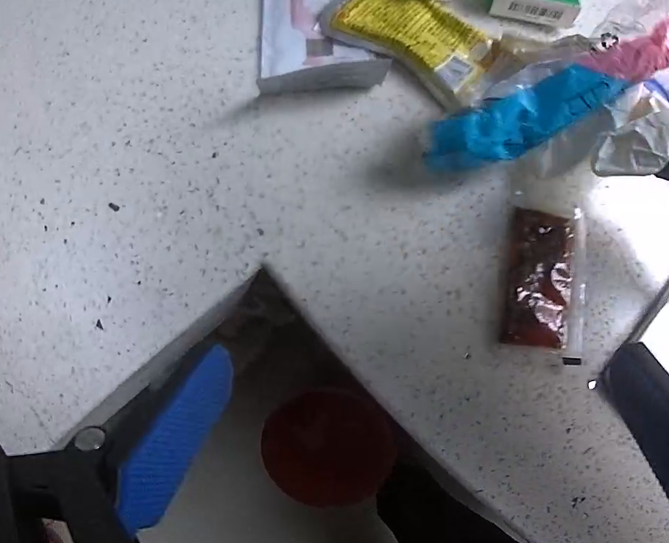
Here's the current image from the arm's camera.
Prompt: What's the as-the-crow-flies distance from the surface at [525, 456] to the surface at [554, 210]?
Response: 0.126 meters

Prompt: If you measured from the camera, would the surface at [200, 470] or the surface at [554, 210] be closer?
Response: The surface at [554, 210]

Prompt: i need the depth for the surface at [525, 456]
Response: 0.187 meters

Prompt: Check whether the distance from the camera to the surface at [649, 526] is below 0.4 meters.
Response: Yes

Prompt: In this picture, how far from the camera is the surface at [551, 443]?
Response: 0.188 meters

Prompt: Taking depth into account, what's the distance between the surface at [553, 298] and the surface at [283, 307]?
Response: 0.131 meters

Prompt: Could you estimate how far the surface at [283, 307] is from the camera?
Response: 0.220 meters

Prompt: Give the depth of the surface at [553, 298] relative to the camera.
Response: 0.197 meters

